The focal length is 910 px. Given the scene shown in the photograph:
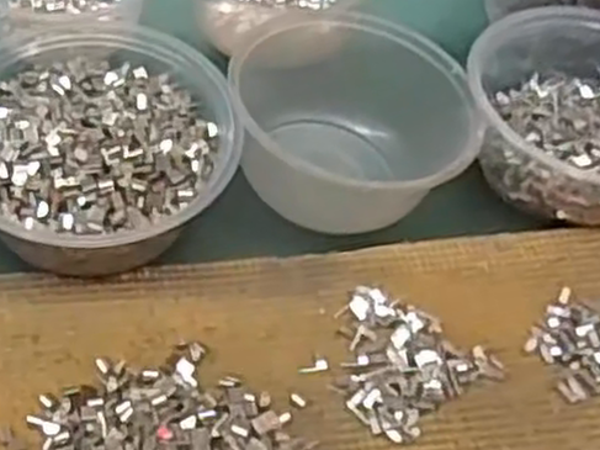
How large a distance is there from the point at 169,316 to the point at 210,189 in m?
0.06

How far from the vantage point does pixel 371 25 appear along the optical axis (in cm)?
47.3

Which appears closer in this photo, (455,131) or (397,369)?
(397,369)

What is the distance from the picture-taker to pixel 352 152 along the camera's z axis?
0.49 m

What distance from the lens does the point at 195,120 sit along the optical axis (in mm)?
425

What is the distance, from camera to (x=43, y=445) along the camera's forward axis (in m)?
0.35

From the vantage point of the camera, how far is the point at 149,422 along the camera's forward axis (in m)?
0.36

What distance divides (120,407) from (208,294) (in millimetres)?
74

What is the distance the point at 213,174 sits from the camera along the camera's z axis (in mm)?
395

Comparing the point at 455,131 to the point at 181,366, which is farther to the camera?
the point at 455,131

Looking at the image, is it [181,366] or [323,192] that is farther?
[323,192]

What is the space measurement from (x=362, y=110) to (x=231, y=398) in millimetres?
177

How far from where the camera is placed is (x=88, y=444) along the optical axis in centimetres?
35.0

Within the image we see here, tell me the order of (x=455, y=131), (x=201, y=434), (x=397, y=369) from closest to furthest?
(x=201, y=434), (x=397, y=369), (x=455, y=131)

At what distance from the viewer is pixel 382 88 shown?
479 millimetres

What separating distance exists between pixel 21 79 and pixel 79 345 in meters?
0.13

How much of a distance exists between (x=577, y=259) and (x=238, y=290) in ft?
0.51

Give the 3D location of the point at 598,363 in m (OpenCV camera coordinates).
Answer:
(0.117, 0.055, 0.421)

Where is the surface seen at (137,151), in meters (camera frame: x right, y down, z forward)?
(-0.071, -0.032, 0.395)

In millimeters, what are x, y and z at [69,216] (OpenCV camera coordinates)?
(-97, -3, 374)

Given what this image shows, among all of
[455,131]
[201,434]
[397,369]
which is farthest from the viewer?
[455,131]

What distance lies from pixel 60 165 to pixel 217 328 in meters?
0.10

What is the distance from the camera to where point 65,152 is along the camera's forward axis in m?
0.39
